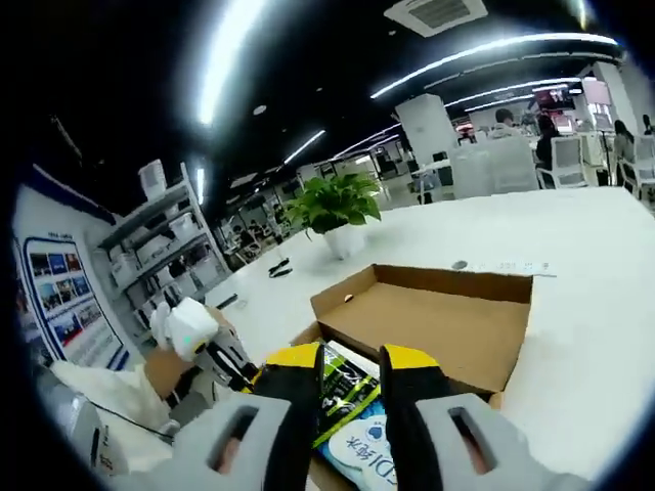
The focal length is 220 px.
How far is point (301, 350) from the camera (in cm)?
9.0
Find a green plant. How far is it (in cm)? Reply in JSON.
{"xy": [338, 202], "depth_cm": 72.4}
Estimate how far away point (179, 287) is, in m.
1.765
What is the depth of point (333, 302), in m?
0.366
